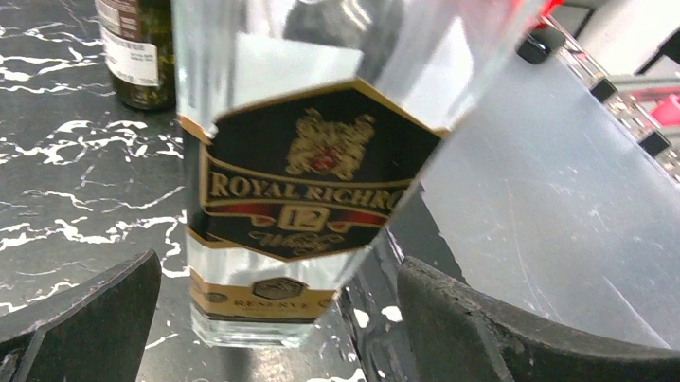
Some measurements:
Is the printed label located at (132,64)'s pixel x-coordinate less than half the image width?
A. yes
B. no

A

Suppose the photo is turned upside down. Does the black-and-gold shield label located at (305,169) end up nearer the top than the printed label located at (132,64)?
A. yes
B. no

A

If a depth image from this camera shows near things brighter, would the black-and-gold shield label located at (305,169) appear brighter than the printed label located at (132,64)?
A. yes
B. no

A

Would moving the black-and-gold shield label located at (305,169) leftward in the camera view bring it horizontally closer to the printed label located at (132,64)?
A. no
B. yes

B

If a flash went off at the camera, which object would its light reach first, the printed label located at (132,64) or the black-and-gold shield label located at (305,169)?
A. the black-and-gold shield label
B. the printed label

A

